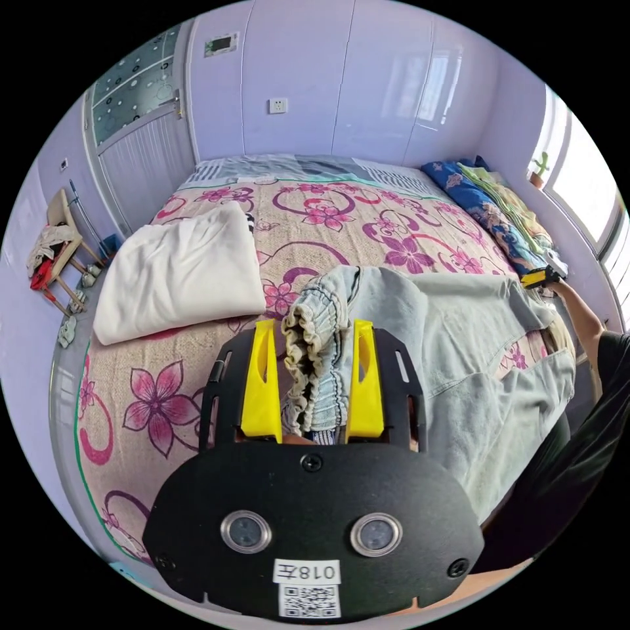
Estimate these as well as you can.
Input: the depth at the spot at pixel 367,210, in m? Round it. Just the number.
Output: 0.59
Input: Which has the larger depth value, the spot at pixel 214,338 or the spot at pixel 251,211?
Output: spot at pixel 251,211
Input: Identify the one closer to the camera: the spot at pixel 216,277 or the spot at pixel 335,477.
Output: spot at pixel 335,477
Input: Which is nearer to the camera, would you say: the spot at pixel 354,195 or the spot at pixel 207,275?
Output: spot at pixel 207,275
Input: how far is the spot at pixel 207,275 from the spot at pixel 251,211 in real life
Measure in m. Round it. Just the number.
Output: 0.36
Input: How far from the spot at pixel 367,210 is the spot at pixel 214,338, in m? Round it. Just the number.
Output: 0.64
